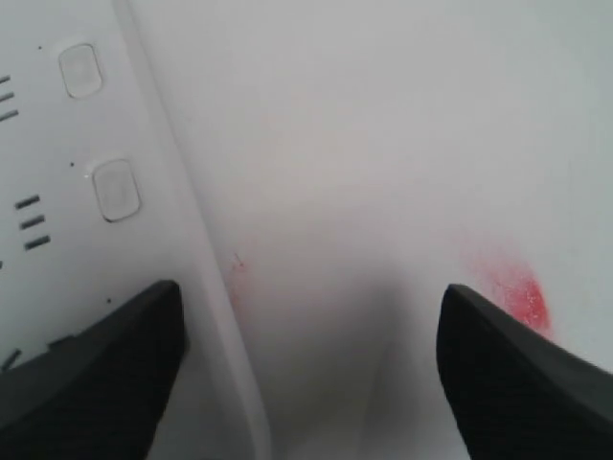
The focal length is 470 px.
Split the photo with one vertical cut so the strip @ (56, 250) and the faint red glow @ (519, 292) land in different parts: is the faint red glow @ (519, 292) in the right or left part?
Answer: Right.
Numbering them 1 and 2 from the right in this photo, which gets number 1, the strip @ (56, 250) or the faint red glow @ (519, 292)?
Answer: The faint red glow.
